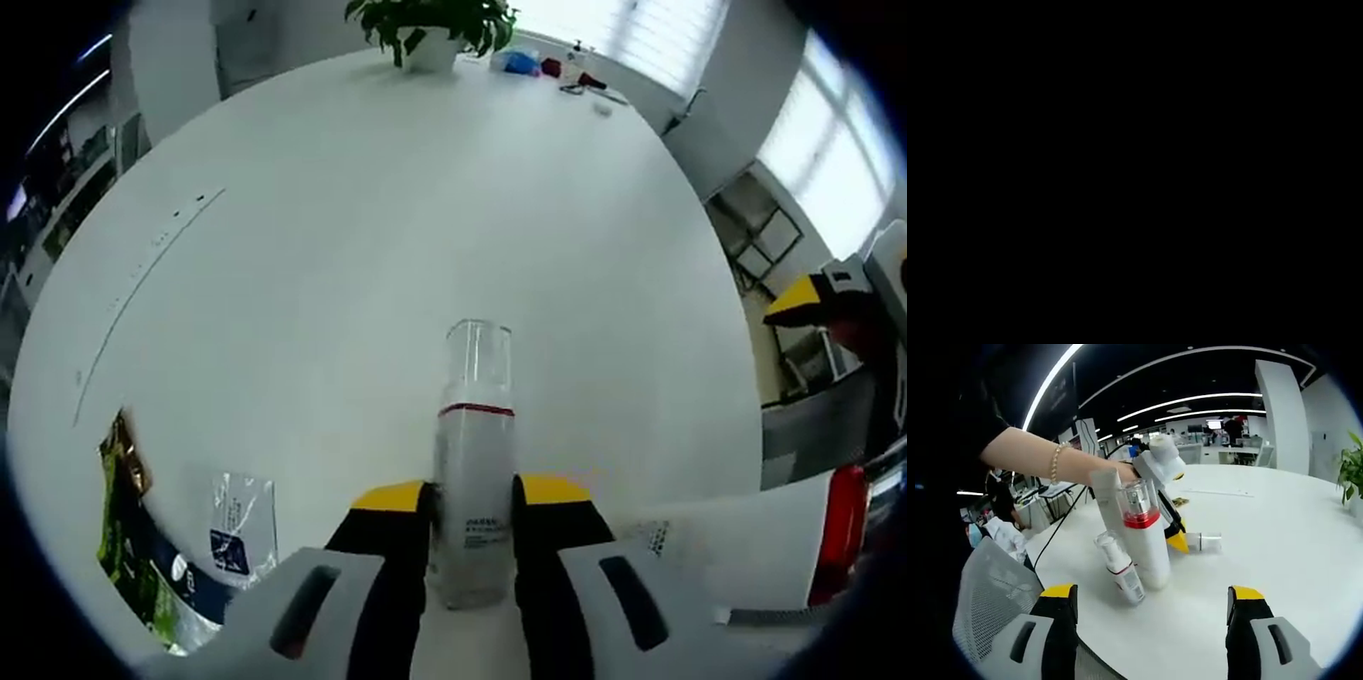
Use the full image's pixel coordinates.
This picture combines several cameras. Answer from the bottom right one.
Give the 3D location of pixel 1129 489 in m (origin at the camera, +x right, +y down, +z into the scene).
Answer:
(-0.020, -0.031, 0.153)

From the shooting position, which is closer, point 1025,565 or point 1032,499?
point 1025,565

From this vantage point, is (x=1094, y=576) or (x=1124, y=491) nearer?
(x=1124, y=491)

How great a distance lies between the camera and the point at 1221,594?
0.592ft

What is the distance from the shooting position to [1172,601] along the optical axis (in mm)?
192

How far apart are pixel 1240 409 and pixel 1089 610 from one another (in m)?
6.343

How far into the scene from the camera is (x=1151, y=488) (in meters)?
0.162

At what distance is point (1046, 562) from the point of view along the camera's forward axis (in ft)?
1.108

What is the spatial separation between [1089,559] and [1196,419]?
596.8 cm

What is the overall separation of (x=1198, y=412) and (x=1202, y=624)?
19.597ft

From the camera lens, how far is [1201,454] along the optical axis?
1.889 m

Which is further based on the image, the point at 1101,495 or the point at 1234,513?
the point at 1234,513

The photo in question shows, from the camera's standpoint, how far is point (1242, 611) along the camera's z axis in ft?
0.198

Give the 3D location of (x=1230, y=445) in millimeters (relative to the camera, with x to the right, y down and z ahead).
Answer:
(1668, -1479, 2400)

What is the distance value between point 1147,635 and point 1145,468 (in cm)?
23.9

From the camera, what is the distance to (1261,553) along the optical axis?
0.220 meters

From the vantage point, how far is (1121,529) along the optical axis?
205 millimetres

